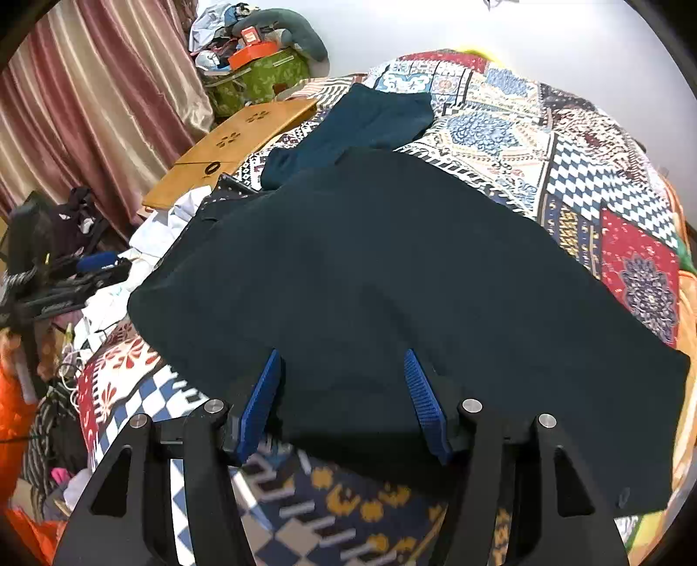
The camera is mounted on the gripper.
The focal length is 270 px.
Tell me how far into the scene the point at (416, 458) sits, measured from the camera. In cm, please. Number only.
9.1
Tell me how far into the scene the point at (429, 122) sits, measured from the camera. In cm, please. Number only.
34.9
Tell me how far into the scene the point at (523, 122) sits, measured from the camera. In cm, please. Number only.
26.8
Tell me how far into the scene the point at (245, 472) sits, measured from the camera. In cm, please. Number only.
9.0
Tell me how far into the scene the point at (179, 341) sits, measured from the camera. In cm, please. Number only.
14.7
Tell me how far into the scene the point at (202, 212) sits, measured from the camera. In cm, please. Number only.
33.6
